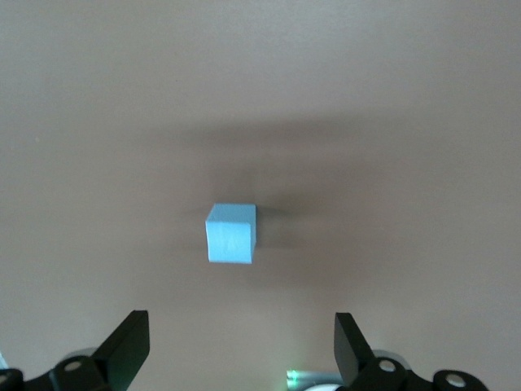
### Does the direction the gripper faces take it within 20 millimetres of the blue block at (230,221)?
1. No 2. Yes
1

